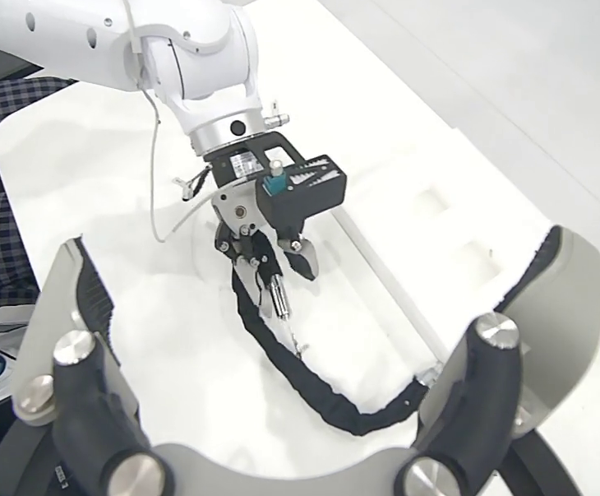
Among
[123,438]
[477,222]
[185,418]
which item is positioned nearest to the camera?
[123,438]

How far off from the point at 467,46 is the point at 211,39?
4.673ft

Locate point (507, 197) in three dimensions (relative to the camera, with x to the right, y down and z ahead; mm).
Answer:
(263, -64, 494)

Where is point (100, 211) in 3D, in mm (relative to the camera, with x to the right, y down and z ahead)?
(-274, -48, 527)

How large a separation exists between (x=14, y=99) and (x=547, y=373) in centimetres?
85.5

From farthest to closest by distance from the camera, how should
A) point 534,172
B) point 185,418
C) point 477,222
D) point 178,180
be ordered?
point 534,172, point 178,180, point 477,222, point 185,418

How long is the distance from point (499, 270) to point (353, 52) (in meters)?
0.400

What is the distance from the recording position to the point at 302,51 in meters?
0.613

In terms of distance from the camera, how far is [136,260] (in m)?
0.504

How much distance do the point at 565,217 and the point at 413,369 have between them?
100.6cm

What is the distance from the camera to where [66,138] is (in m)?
0.565

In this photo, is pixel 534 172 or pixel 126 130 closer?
pixel 126 130

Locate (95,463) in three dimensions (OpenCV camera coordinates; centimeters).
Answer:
(-3.4, 3.5, 6.5)

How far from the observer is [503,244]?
47.6 cm

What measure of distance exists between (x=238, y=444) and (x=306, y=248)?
0.224 metres

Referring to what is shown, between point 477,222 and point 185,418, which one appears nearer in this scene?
point 185,418

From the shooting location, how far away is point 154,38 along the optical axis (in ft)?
0.976

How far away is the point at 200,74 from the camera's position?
1.049ft

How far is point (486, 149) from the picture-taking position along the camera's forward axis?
4.095ft

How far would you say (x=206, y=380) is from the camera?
0.456 m

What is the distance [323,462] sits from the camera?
42.6 centimetres

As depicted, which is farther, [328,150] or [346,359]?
[328,150]

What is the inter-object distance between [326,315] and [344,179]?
219 millimetres
